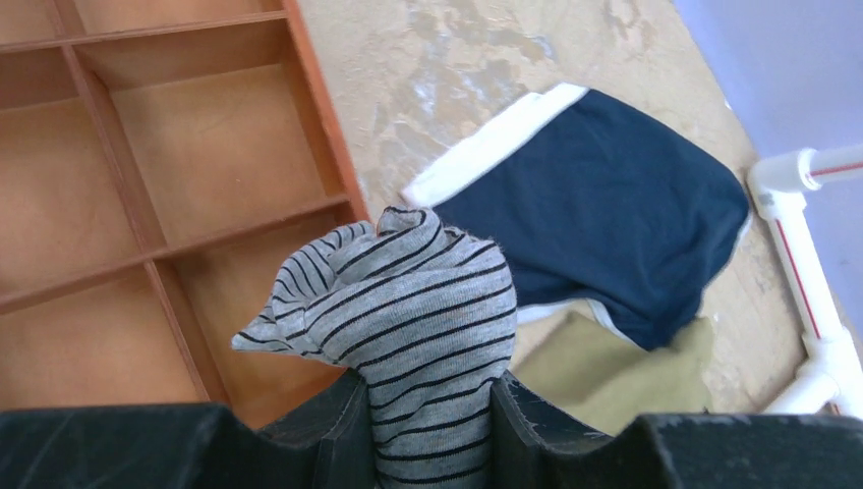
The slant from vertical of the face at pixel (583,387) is 17°.
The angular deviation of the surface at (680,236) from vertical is 81°.
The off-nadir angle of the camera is 22°.
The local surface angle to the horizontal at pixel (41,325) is 2°.
